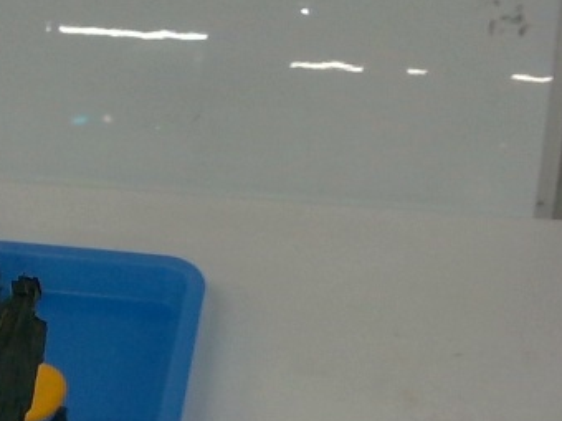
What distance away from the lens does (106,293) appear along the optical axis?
0.522 m

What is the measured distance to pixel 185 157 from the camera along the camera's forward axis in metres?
0.684

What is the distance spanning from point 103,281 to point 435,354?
26.1 centimetres

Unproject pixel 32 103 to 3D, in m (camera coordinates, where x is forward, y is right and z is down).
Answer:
(0.668, -0.257, -0.111)

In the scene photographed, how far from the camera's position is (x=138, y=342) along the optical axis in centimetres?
48.6

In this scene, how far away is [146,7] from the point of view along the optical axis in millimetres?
647

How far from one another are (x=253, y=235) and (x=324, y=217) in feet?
0.262

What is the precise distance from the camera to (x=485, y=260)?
62.1 centimetres

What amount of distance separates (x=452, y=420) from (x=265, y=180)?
316 mm

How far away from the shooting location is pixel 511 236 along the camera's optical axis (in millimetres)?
654

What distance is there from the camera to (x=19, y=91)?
26.18 inches

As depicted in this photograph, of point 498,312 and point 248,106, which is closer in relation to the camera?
point 498,312

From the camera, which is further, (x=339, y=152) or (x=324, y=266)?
(x=339, y=152)

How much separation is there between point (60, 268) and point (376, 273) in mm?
266

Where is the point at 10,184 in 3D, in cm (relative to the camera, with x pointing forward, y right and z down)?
(66.9, -27.8, -2.7)

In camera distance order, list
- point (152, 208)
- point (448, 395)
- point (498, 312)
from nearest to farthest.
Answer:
point (448, 395)
point (498, 312)
point (152, 208)

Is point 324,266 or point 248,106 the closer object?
point 324,266

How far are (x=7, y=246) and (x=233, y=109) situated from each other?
26.4cm

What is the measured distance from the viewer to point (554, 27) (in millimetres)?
667

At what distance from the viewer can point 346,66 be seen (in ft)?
2.184

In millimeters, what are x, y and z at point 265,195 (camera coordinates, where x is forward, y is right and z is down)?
(694, -17, -15)

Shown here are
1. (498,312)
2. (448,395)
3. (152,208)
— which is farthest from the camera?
(152,208)

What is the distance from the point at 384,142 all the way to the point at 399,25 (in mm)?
119
